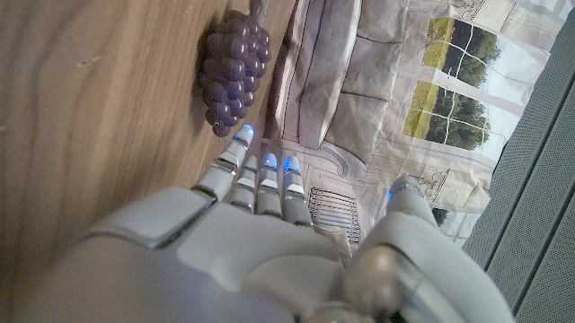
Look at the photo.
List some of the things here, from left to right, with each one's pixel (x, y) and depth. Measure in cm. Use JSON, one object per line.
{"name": "purple grape bunch", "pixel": [239, 56], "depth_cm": 18.8}
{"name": "printed fabric backdrop", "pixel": [469, 71], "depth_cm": 60.7}

